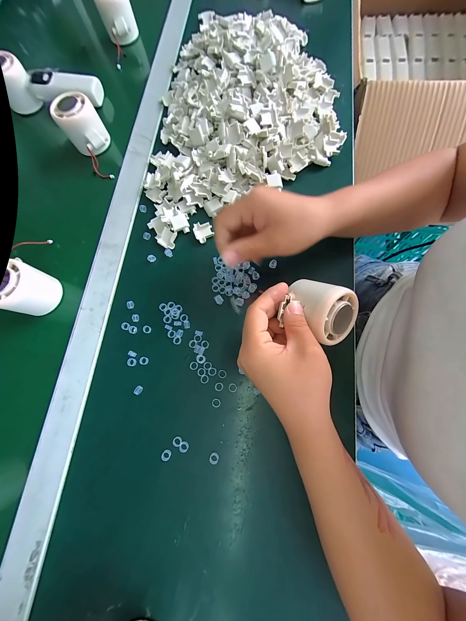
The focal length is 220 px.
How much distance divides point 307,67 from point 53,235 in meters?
0.664

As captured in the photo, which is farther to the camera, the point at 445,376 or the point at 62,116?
the point at 62,116

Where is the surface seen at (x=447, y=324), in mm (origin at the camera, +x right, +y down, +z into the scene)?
(165, 11, 169)

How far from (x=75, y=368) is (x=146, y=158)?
1.049 feet

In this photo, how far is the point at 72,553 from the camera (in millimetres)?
222

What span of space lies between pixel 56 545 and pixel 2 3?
0.982m

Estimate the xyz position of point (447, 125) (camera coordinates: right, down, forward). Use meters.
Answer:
(0.390, -0.336, 0.397)

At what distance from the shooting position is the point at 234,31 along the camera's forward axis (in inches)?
13.20

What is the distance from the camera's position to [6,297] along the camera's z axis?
24.0 cm

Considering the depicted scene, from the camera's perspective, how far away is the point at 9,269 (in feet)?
0.807

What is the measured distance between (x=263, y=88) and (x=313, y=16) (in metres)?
0.275

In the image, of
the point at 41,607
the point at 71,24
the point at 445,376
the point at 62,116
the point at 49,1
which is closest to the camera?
the point at 445,376

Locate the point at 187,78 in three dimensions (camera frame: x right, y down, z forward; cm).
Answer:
(-7.5, -38.0, 35.9)

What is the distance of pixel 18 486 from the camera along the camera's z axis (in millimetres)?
276

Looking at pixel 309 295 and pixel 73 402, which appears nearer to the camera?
pixel 309 295

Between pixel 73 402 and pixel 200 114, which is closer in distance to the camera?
pixel 73 402

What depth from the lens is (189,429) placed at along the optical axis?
238 millimetres

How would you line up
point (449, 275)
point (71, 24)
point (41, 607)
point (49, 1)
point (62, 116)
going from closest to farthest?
point (449, 275)
point (41, 607)
point (62, 116)
point (49, 1)
point (71, 24)

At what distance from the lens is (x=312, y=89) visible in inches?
13.31

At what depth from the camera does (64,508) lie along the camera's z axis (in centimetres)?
23.0

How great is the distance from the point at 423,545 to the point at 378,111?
0.752 meters

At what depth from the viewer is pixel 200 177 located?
1.000 feet

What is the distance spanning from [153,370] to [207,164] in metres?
0.285
